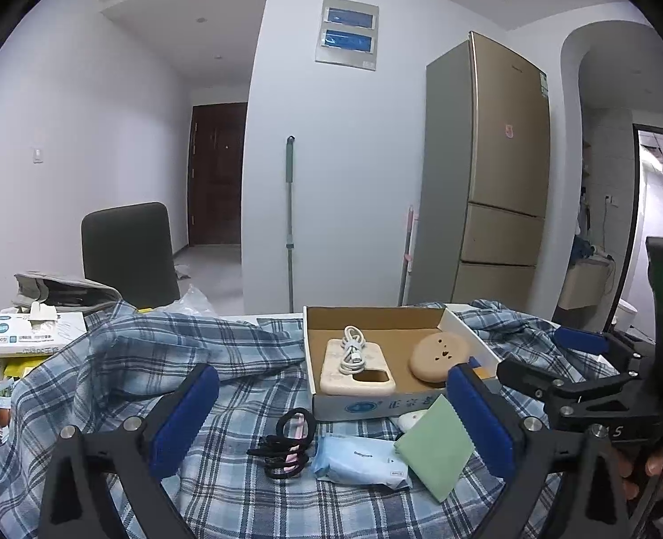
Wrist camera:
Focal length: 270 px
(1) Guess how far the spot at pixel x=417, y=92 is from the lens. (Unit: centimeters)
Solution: Estimated at 125.6 cm.
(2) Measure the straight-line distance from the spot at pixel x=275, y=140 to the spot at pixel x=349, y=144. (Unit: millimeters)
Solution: I get 374 mm.
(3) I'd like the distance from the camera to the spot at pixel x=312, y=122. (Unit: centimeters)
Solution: I'd estimate 124.3 cm.
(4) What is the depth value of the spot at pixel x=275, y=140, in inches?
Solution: 48.8 in, roughly.
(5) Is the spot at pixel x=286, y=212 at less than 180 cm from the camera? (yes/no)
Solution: yes
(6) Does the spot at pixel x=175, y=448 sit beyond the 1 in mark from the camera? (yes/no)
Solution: yes
